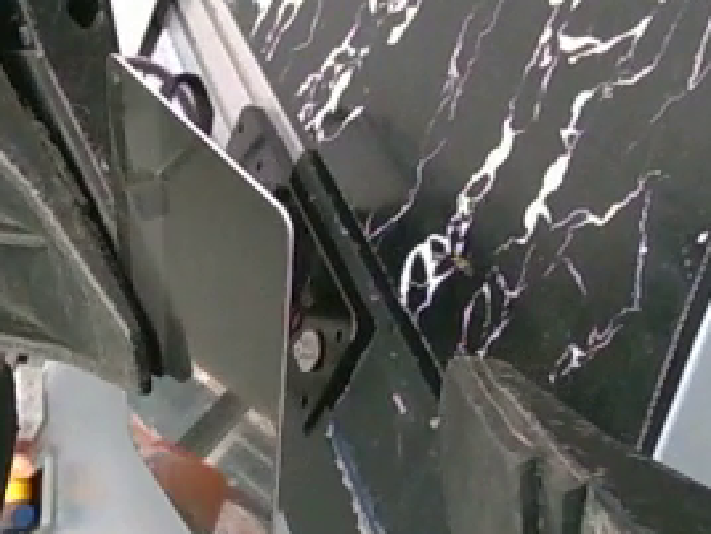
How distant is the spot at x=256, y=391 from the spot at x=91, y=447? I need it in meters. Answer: about 0.674 meters
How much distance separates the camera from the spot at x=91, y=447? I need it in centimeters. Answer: about 78.3 centimeters
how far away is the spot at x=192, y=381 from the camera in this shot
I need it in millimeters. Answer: about 165 millimeters
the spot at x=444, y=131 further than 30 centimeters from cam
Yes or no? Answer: yes
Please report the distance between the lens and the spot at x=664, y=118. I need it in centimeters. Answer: about 32.6 centimeters
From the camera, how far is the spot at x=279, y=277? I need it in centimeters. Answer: about 13.2 centimeters
